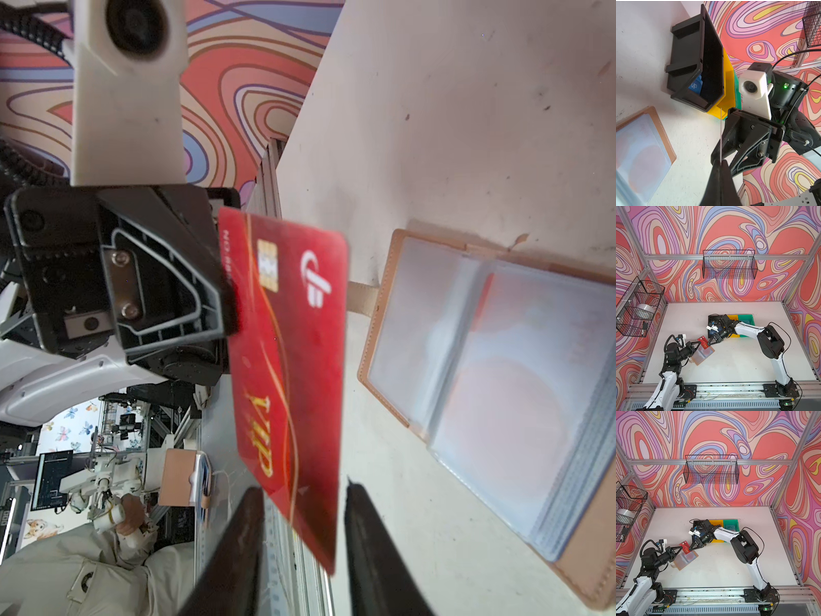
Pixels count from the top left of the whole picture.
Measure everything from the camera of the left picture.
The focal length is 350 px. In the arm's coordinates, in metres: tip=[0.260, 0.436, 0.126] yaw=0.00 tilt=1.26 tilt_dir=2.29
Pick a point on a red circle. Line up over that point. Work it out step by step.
Red circle: at (508, 406)
Going straight down, the gripper lands at: (301, 504)
Offset right in the picture: about -0.001 m
Offset up in the picture: about 0.027 m
Picture right, in the arm's axes = (cos(yaw), sin(yaw)) = (cos(0.00), sin(0.00)) = (1.000, 0.000)
Picture up, in the arm's axes = (-sin(yaw), cos(yaw)) = (0.000, 1.000)
Move = offset right * picture right + offset up * picture up = -0.001 * (1.000, 0.000) + 0.027 * (0.000, 1.000) = (-0.001, 0.027) m
New position = tip + move = (0.260, 0.436) + (-0.001, 0.027) = (0.259, 0.463) m
Length of the move = sqrt((-0.001)^2 + 0.027^2) = 0.027 m
Lined up to begin with (within 0.02 m)? 0.027 >= 0.02, so no
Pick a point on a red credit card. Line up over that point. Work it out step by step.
Red credit card: at (288, 374)
Going straight down, the gripper lands at: (301, 504)
Offset right in the picture: about 0.016 m (as if seen from straight overhead; perspective puts the point's pixel left of the landing spot)
Offset up in the picture: about 0.030 m
Picture right, in the arm's axes = (cos(yaw), sin(yaw)) = (cos(0.00), sin(0.00)) = (1.000, 0.000)
Picture up, in the arm's axes = (-sin(yaw), cos(yaw)) = (0.000, 1.000)
Move = offset right * picture right + offset up * picture up = 0.016 * (1.000, 0.000) + 0.030 * (0.000, 1.000) = (0.016, 0.030) m
New position = tip + move = (0.260, 0.436) + (0.016, 0.030) = (0.276, 0.466) m
Length of the move = sqrt(0.016^2 + 0.030^2) = 0.034 m
Lined up to begin with (within 0.02 m)? 0.034 >= 0.02, so no
